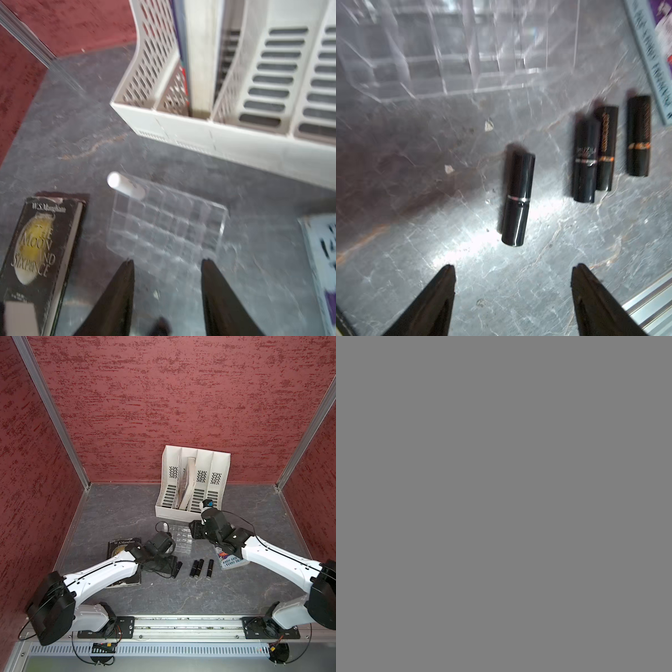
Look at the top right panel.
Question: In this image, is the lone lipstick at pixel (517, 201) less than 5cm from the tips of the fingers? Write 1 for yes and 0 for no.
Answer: 0

